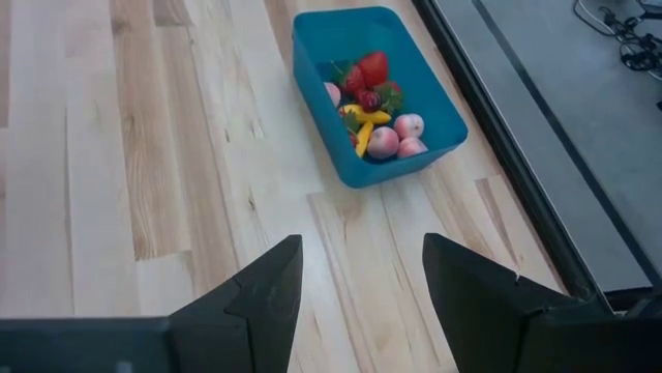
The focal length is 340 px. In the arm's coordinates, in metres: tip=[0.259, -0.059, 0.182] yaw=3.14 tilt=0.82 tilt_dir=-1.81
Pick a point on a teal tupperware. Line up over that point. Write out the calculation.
Teal tupperware: pixel (336, 35)
Where the gripper would land: (289, 306)
Offset right in the picture ≈ 0.034 m
Offset up in the picture ≈ 0.288 m
Picture right, in the arm's axes = (cos(yaw), sin(yaw)) = (cos(3.14), sin(3.14)) = (-1.000, 0.002)
Picture up, in the arm's axes = (-sin(yaw), cos(yaw)) = (-0.002, -1.000)
Move = offset right · picture right + offset up · picture up = 0.034 · (-1.000, 0.002) + 0.288 · (-0.002, -1.000) = (-0.035, -0.288) m
Target = tip + move = (0.259, -0.059) + (-0.035, -0.288) = (0.224, -0.347) m
Distance to move = √((-0.035)² + (-0.288)²) = 0.290 m
Lined up before the move (within 0.02 m)? 0.290 ≥ 0.02, so no
